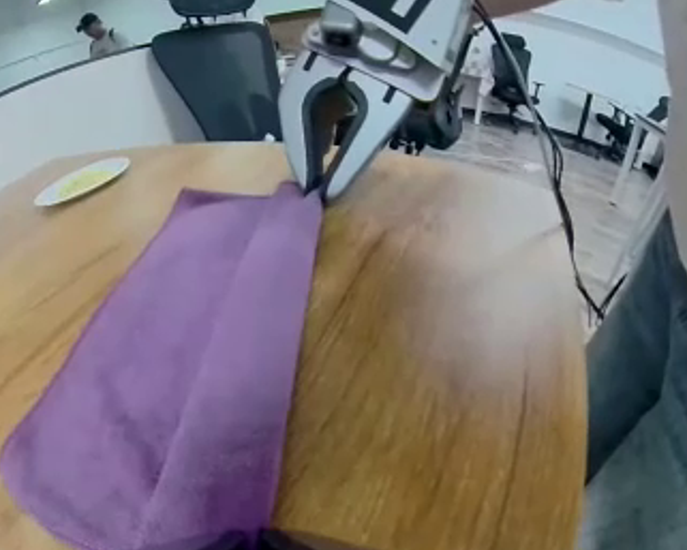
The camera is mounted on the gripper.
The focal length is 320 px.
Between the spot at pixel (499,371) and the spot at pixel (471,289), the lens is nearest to the spot at pixel (499,371).
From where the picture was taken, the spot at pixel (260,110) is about forty-eight inches away.
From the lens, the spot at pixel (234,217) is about eleven inches away.
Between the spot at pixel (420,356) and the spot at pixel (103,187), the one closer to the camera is the spot at pixel (420,356).
